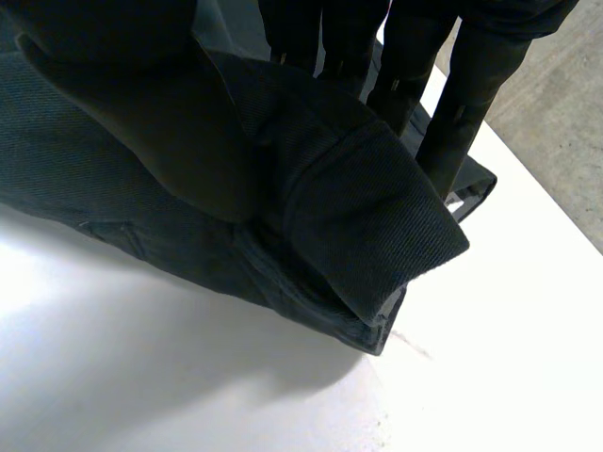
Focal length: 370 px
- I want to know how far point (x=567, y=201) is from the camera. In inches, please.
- 23.0 inches
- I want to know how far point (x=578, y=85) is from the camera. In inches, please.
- 21.8 inches
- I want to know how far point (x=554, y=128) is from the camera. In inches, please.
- 23.0 inches
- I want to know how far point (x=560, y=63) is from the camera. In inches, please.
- 22.3 inches
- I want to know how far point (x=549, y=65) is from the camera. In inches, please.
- 22.7 inches
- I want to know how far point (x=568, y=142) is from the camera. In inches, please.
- 22.6 inches
